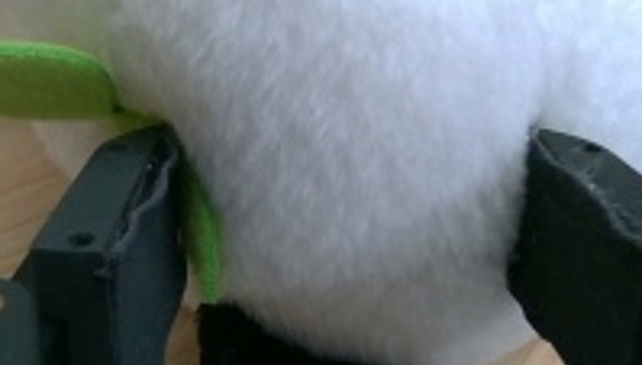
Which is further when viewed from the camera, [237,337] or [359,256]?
[237,337]

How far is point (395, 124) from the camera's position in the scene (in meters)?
0.094

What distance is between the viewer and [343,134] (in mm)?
96

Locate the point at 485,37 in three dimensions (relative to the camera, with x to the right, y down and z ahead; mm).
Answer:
(23, -20, 99)

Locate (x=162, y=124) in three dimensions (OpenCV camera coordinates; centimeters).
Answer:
(-2.1, -0.8, 9.2)

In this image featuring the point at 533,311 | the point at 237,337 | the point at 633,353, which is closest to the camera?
the point at 633,353

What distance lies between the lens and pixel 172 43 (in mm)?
84

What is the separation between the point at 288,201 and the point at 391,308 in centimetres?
2.1

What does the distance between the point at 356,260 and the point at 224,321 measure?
1.28 inches

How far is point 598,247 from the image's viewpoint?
78mm

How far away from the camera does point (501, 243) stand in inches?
3.79

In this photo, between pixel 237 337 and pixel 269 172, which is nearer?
pixel 269 172

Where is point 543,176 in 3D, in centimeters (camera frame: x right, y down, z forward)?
(2.8, -0.1, 9.0)

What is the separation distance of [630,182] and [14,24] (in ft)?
0.272

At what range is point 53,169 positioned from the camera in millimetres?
154

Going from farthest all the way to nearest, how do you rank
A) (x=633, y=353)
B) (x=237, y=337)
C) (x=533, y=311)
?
(x=237, y=337) → (x=533, y=311) → (x=633, y=353)

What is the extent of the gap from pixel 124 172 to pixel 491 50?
2.01 inches

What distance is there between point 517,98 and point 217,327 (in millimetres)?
59

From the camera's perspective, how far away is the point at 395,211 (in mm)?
89

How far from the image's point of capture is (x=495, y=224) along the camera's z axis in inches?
3.72

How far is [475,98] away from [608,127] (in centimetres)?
2.5

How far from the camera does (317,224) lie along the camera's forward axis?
97 millimetres

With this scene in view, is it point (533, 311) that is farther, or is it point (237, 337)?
point (237, 337)
